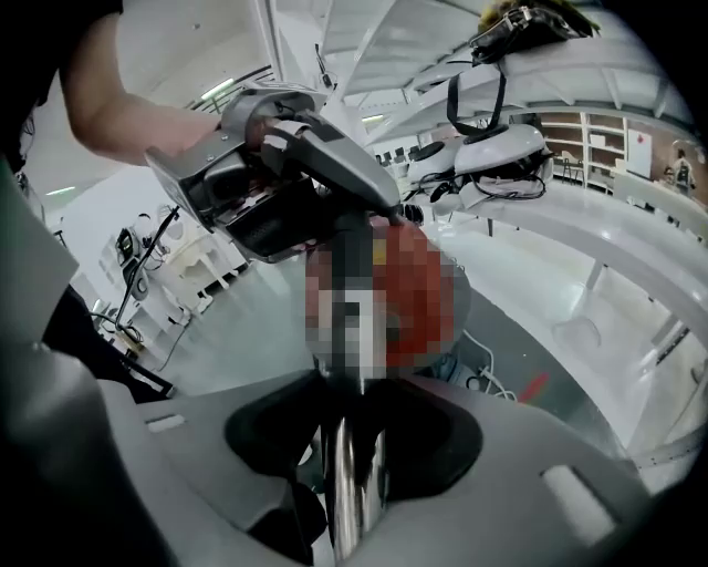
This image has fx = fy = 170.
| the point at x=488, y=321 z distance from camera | 47.9 cm. |
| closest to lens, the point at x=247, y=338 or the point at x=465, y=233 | The point at x=247, y=338. |
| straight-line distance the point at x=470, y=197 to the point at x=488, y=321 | 42.0 cm. |
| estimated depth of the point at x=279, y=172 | 10.8 cm. |
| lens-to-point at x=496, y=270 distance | 77.1 cm. |
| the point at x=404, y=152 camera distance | 405.6 cm. |
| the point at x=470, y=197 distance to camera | 44.0 cm. |
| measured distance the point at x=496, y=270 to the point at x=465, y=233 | 58.7 cm. |
